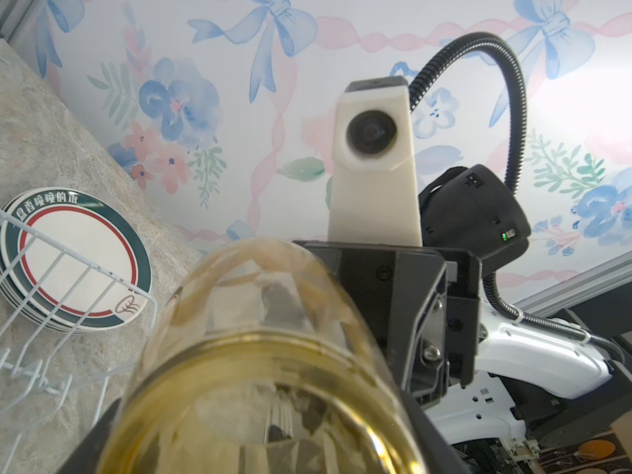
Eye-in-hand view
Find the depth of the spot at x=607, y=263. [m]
0.765 meters

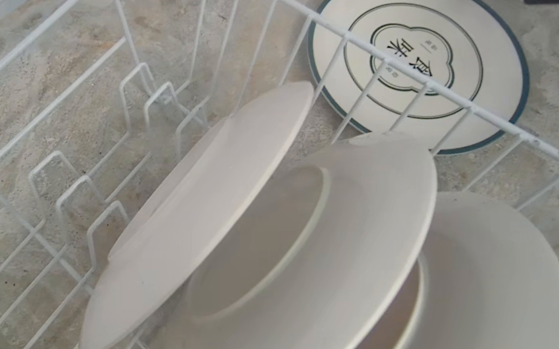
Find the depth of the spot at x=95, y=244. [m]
0.288 meters

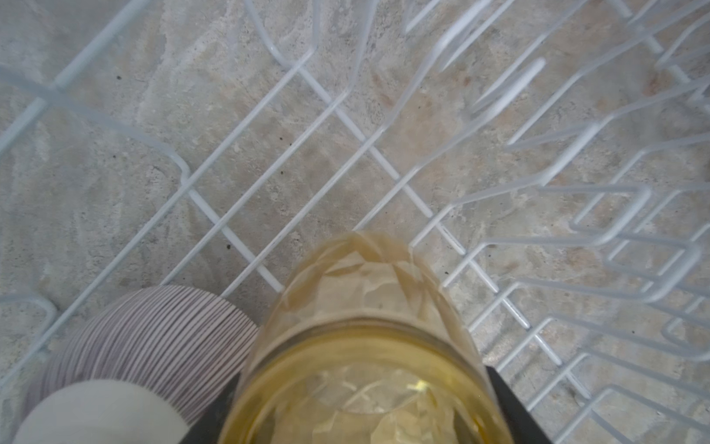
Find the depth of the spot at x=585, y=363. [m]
0.181 meters

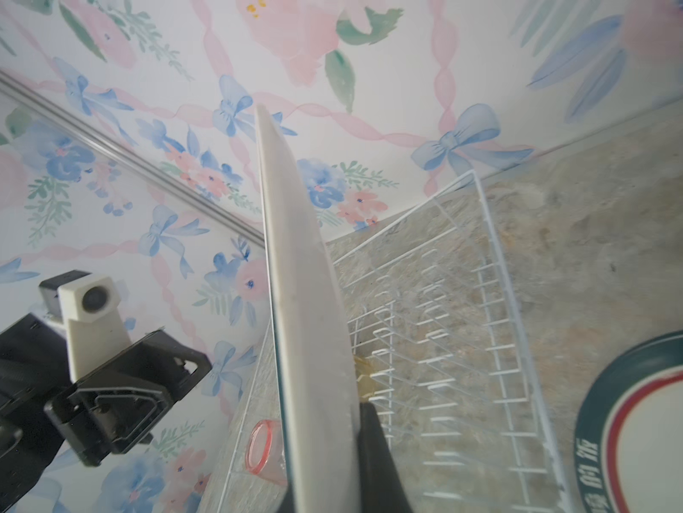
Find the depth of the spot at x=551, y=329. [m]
0.292 meters

